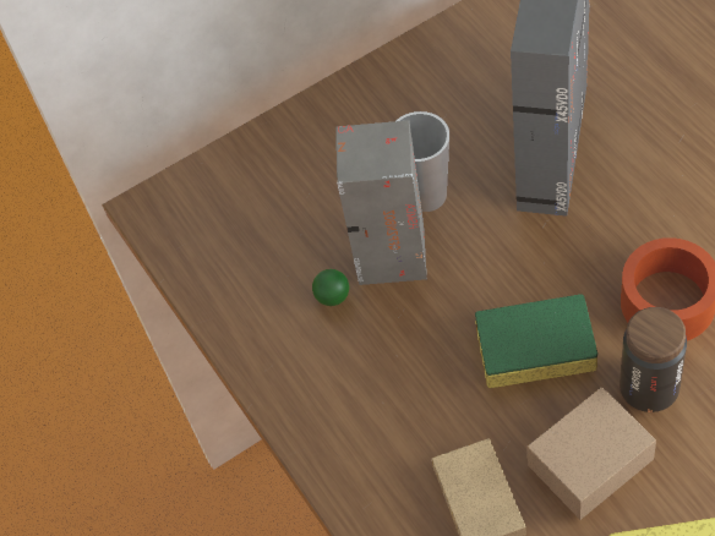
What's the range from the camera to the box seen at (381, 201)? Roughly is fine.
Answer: Close to 1.4 m.
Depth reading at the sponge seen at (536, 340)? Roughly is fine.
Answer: Maybe 1.5 m.
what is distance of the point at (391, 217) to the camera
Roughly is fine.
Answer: It's about 1.5 m away.
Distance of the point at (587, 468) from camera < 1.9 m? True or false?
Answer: true
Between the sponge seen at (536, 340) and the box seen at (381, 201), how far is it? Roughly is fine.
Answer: roughly 0.2 m
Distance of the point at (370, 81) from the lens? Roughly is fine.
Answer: About 1.7 m.
